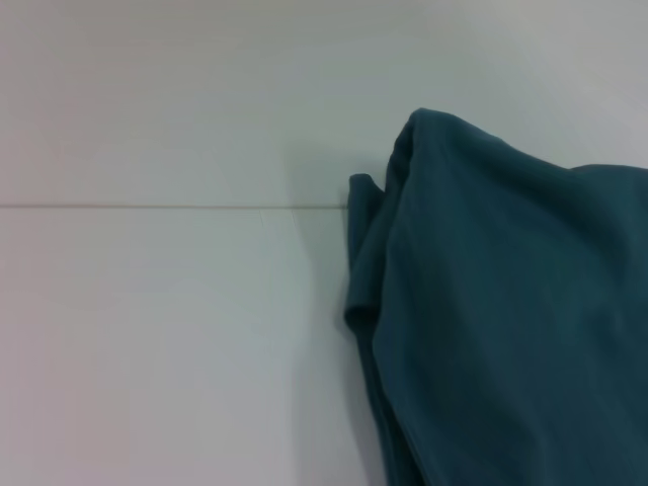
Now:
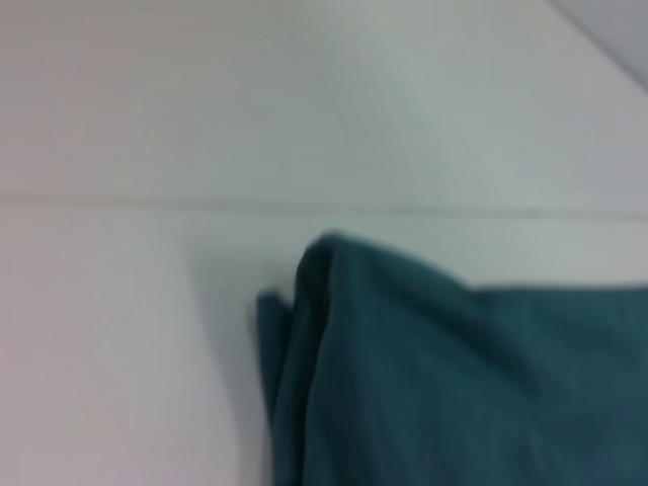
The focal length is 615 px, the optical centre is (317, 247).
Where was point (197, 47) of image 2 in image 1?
[318, 52]
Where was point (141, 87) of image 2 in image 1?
[260, 95]
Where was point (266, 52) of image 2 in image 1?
[391, 52]
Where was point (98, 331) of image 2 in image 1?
[217, 357]
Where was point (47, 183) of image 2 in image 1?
[165, 197]
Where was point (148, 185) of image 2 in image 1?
[268, 196]
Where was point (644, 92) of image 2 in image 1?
out of view
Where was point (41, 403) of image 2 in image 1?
[154, 441]
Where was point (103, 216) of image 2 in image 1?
[222, 230]
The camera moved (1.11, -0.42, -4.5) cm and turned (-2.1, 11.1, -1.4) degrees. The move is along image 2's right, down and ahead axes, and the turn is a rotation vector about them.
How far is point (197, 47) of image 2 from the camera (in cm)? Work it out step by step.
Match in image 1: (318, 52)
Lens distortion: small
Corrected for the turn = (318, 52) rotated by (2.1, -11.1, 1.4) degrees = (202, 22)
Parallax in y = 22 - 47 = -25 px
Pixels from centre = 22 - 247 = -225 px
Depth = (focal length * move down - pixels from centre * move ahead) / parallax = (615 * (-0.42) - (-225) * (-4.5)) / (-25) = (-258.3 - 1012.5) / (-25) = -1270.8 / (-25) = 50.8 cm
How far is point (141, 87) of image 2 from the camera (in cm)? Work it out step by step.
Match in image 1: (260, 95)
Lens distortion: small
Corrected for the turn = (260, 95) rotated by (2.1, -11.1, 1.4) degrees = (139, 62)
Parallax in y = 62 - 87 = -25 px
Pixels from centre = 62 - 247 = -185 px
Depth = (focal length * move down - pixels from centre * move ahead) / parallax = (615 * (-0.42) - (-185) * (-4.5)) / (-25) = (-258.3 - 832.5) / (-25) = -1090.8 / (-25) = 43.6 cm
